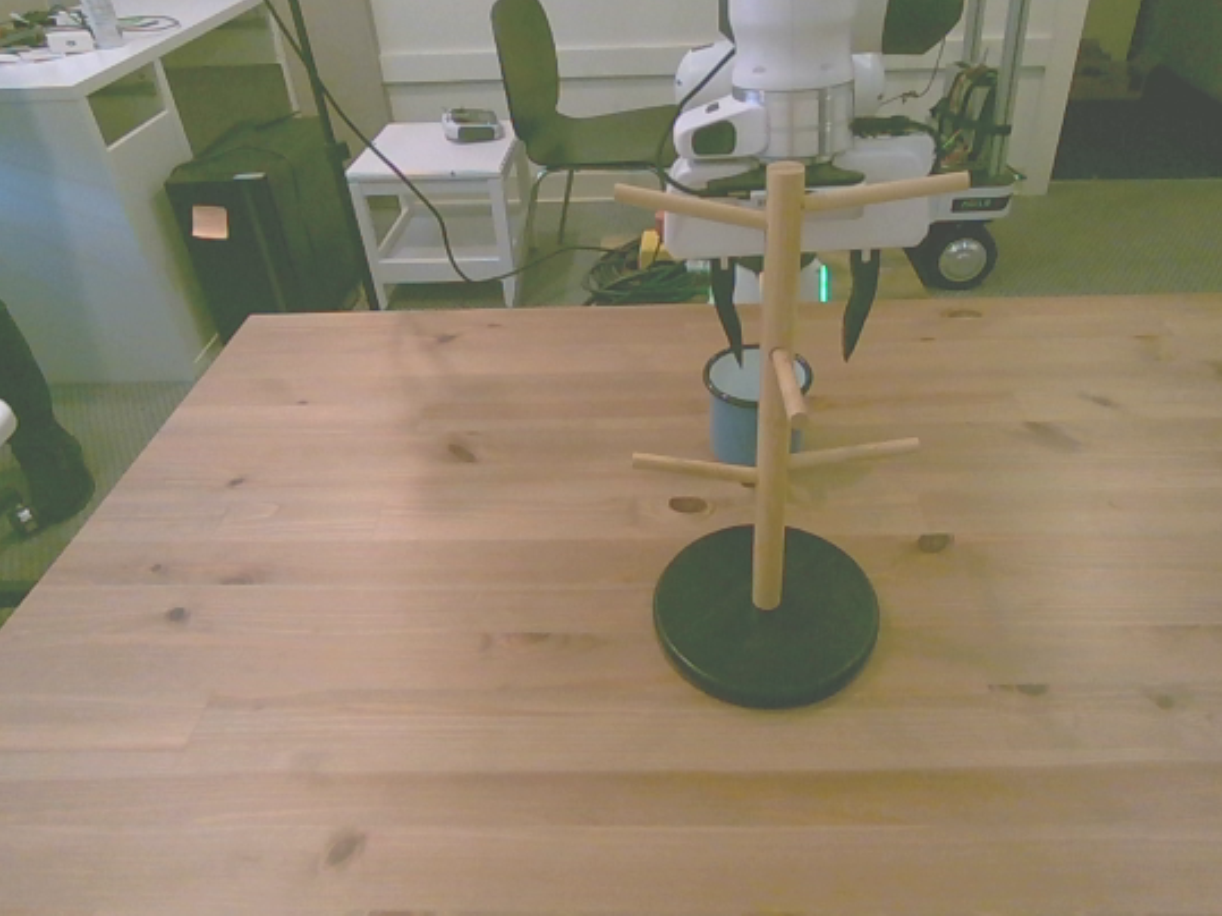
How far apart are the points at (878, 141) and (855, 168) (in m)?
0.028
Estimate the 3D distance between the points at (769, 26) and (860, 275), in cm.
20.3
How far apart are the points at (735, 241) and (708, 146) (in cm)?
7.9
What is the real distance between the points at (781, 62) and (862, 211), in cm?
13.0
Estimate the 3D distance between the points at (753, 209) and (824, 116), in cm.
8.7
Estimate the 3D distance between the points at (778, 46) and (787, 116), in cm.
4.5
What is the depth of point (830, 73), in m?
0.586
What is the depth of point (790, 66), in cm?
58.2
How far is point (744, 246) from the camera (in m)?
0.664
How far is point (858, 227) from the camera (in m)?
0.654
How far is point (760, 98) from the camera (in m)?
0.597
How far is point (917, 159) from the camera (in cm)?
62.9
